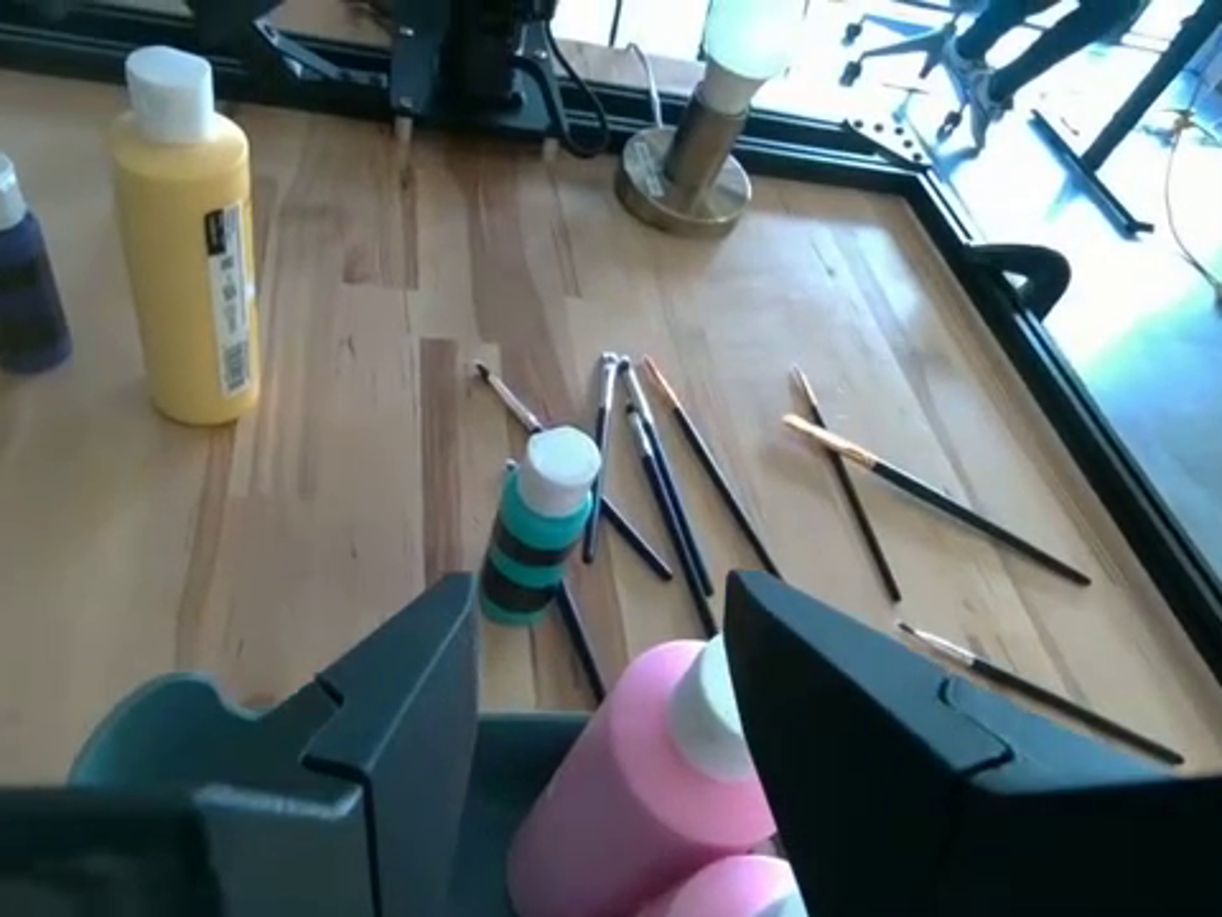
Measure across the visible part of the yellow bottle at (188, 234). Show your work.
Real size ≈ 4.8 cm
Opposite edges: (120, 239), (250, 231)
Apparent size = √((250 − 120)² + (239 − 231)²) = 130 px
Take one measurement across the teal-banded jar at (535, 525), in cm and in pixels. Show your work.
Real size ≈ 3.1 cm
Opposite edges: (498, 516), (580, 537)
Apparent size = √((580 − 498)² + (537 − 516)²) = 85 px
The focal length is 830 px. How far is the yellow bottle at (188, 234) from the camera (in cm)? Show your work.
Depth = focal length × real size / apparent size = 830 × 4.8 / 130 = 30.6 cm
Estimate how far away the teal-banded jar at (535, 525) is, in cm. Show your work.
Depth = focal length × real size / apparent size = 830 × 3.1 / 85 = 30.3 cm
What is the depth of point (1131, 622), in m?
0.435
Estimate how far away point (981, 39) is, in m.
2.786
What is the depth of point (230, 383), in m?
0.372
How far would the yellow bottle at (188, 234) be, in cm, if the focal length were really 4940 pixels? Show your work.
Depth = focal length × real size / apparent size = 4940 × 4.8 / 130 = 182.4 cm
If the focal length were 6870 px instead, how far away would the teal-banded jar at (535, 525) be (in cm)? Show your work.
Depth = focal length × real size / apparent size = 6870 × 3.1 / 85 = 250.6 cm
